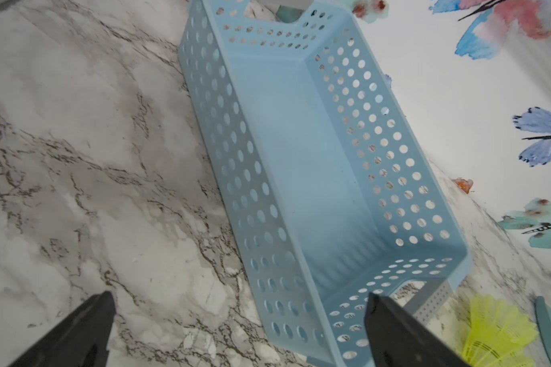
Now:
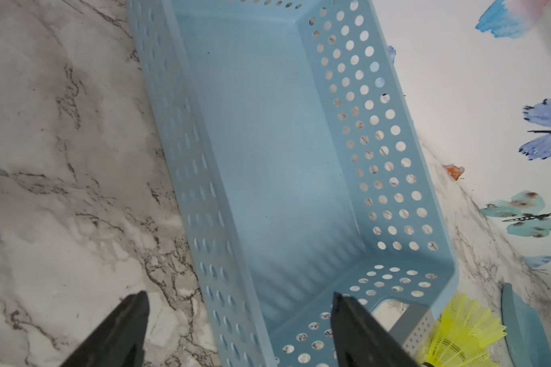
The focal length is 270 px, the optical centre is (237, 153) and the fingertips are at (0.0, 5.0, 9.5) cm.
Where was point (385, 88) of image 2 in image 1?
[383, 103]
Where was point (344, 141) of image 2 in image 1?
[354, 152]
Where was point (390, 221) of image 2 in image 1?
[404, 217]
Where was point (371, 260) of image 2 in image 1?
[391, 257]
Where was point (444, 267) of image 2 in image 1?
[457, 250]
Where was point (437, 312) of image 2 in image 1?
[455, 285]
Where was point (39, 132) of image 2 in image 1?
[121, 140]
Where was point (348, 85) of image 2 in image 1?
[353, 104]
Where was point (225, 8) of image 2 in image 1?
[249, 50]
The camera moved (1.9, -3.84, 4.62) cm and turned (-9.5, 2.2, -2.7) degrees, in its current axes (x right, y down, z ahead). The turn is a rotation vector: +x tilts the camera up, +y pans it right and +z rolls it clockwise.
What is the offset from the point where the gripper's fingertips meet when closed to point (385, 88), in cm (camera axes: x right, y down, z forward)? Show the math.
In image 1: (383, 103)
Lens distortion: small
With the camera's turn undone = (383, 103) rotated by (9.5, -2.2, 2.7) degrees = (379, 63)
Shift in y = 63 − 88 = -25 px
Pixels from centre = 63 − 153 = -90 px
Depth = (focal length × move down − pixels from centre × move ahead) / shift = (270 × (-3.84) − (-90) × 4.62) / (-25) = (-1036.8 − (-415.8)) / (-25) = -621 / (-25) = 24.8 cm
Right of the camera ≈ 13.5 cm
Down from the camera ≈ -5.6 cm
From the fingertips = (right, down, depth) − fingertips = (13.5, -5.6, 24.8) − (0.0, 5.0, 9.5) = (13.5, -10.6, 15.3) cm
Between the fingers? no
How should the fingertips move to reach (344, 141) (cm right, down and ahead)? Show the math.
In image 1: (354, 152)
Lens distortion: small
With the camera's turn undone = (354, 152) rotated by (9.5, -2.2, 2.7) degrees = (344, 112)
Shift in y = 112 − 141 = -29 px
Pixels from centre = 112 − 153 = -41 px
Depth = (focal length × move down − pixels from centre × move ahead) / shift = (270 × (-3.84) − (-41) × 4.62) / (-29) = (-1036.8 − (-189.42)) / (-29) = -847.38 / (-29) = 29.2 cm
Right of the camera ≈ 11.5 cm
Down from the camera ≈ -1.2 cm
From the fingertips = (right, down, depth) − fingertips = (11.5, -1.2, 29.2) − (0.0, 5.0, 9.5) = (11.5, -6.2, 19.7) cm
Between the fingers? no
